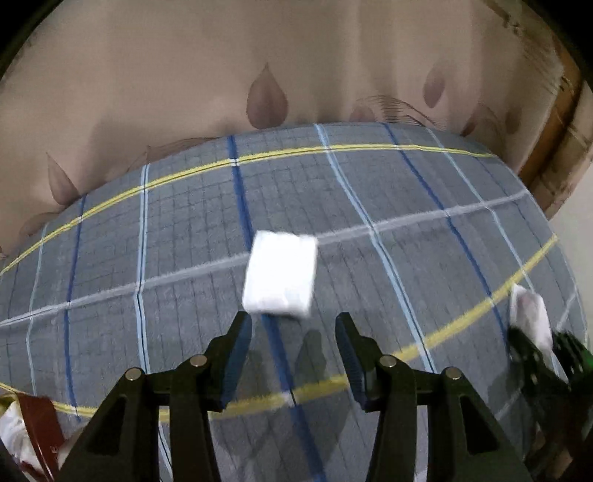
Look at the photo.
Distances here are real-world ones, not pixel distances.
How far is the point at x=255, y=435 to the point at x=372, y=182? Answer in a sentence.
The point at x=372, y=182 lies at a distance from the point at x=255, y=435 of about 24.5 centimeters.
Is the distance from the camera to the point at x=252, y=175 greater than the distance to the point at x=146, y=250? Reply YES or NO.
YES
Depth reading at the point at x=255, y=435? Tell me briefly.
The depth at the point at x=255, y=435 is 11.2 centimeters.
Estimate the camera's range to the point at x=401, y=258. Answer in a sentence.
In this image, the depth of the point at x=401, y=258 is roughly 17.9 centimeters.
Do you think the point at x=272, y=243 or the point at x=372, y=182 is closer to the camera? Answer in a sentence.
For the point at x=272, y=243 versus the point at x=372, y=182, closer to the camera is the point at x=272, y=243.
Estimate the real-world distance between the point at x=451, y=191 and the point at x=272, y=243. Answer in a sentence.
The estimated distance from the point at x=272, y=243 to the point at x=451, y=191 is 23.6 centimeters.
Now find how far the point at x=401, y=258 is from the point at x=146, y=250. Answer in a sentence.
The point at x=146, y=250 and the point at x=401, y=258 sit about 22.5 centimeters from each other.
